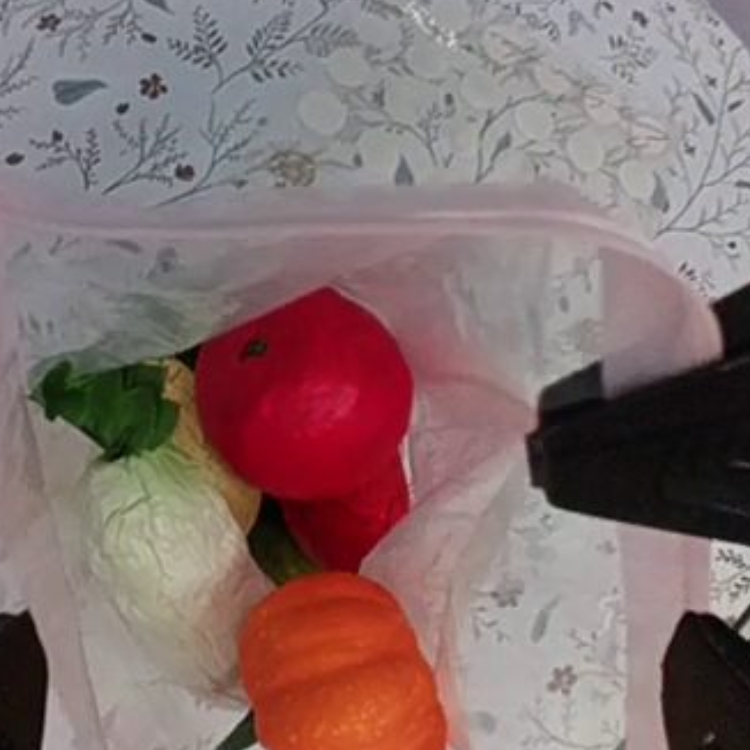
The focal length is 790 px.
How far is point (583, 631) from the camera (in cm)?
39.5
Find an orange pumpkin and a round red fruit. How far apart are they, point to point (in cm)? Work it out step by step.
Orange pumpkin: pixel (341, 700), depth ≈ 19.1 cm
Round red fruit: pixel (302, 394), depth ≈ 24.5 cm
Offset in the image plane ≈ 7.8 cm
Depth offset = 24.5 - 19.1 = 5.4 cm
Straight-line distance = √(offset in the image plane² + depth offset²) = √(7.8² + 5.4²) = 9.5 cm
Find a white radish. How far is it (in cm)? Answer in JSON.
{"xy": [164, 546], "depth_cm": 22.7}
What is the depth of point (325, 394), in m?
0.246
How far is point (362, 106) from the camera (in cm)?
48.0
